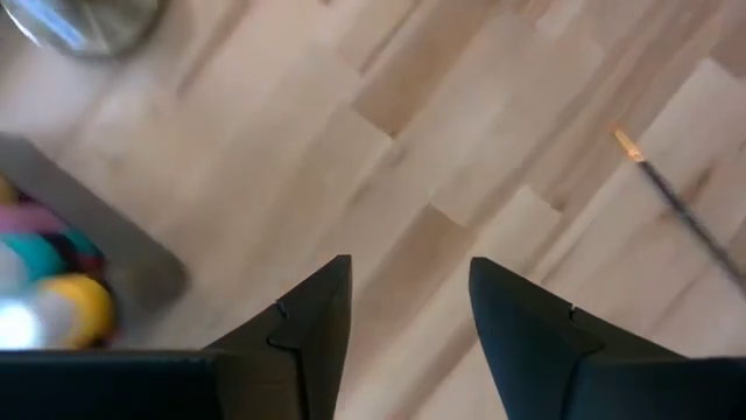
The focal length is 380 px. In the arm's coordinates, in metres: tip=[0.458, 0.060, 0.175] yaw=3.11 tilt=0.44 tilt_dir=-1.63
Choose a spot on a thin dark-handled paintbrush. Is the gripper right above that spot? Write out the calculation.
Thin dark-handled paintbrush: at (674, 202)
Going straight down, the gripper lands at: (387, 261)
Gap right in the picture ≈ 0.201 m
Gap up in the picture ≈ 0.040 m
Picture right, in the arm's axes = (cos(yaw), sin(yaw)) = (cos(3.11), sin(3.11)) = (-1.000, 0.032)
Picture up, in the arm's axes = (-sin(yaw), cos(yaw)) = (-0.032, -1.000)
Move = gap right × picture right + gap up × picture up = 0.201 × (-1.000, 0.032) + 0.040 × (-0.032, -1.000) = (-0.202, -0.034) m
New position = tip + move = (0.458, 0.060) + (-0.202, -0.034) = (0.256, 0.026) m
Length of the move = √((-0.202)² + (-0.034)²) = 0.205 m
Lined up (within 0.02 m)? 0.205 ≥ 0.02, so no
